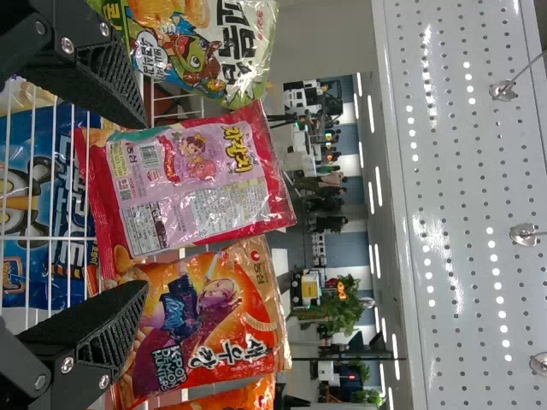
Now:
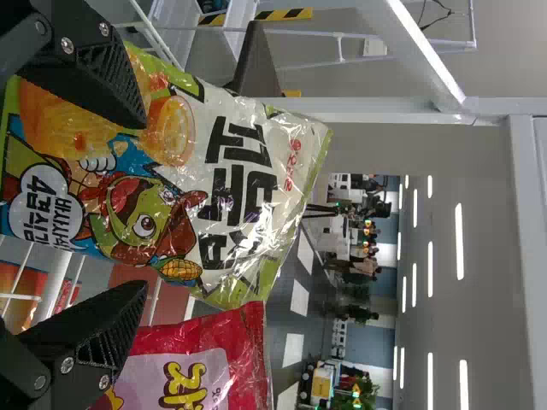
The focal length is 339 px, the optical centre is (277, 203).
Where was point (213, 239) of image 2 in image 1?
[228, 67]
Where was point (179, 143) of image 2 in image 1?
[203, 14]
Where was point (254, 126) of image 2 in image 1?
[236, 3]
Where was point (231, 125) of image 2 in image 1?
[225, 3]
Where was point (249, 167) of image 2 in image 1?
[239, 26]
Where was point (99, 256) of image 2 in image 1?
[177, 79]
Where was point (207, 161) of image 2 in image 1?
[218, 24]
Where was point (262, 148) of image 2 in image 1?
[243, 15]
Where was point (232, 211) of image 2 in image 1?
[235, 51]
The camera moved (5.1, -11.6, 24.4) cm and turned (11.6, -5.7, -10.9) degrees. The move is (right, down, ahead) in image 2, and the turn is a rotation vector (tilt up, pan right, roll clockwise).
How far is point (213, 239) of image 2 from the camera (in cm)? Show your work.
Match in image 1: (228, 67)
Lens distortion: small
Corrected for the turn = (228, 67) rotated by (-11.6, 5.7, 10.9) degrees = (282, 139)
Disparity in y = 139 - 239 = -100 px
Pixels from centre = 139 - 203 = -64 px
Depth = (focal length × move down - pixels from centre × move ahead) / disparity = (339 × (-11.6) - (-64) × 24.4) / (-100) = (-3932.4 - (-1561.6)) / (-100) = -2370.8 / (-100) = 23.7 cm
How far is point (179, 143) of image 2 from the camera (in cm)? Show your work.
Match in image 1: (203, 14)
Lens distortion: small
Corrected for the turn = (203, 14) rotated by (-11.6, 5.7, 10.9) degrees = (270, 91)
Disparity in x = 270 - 179 = 91 px
Pixels from centre = 270 - 277 = -7 px
Depth = (focal length × move right - pixels from centre × move ahead) / disparity = (339 × 5.1 - (-7) × 24.4) / 91 = (1728.9 - (-170.8)) / 91 = 1899.7 / 91 = 20.9 cm
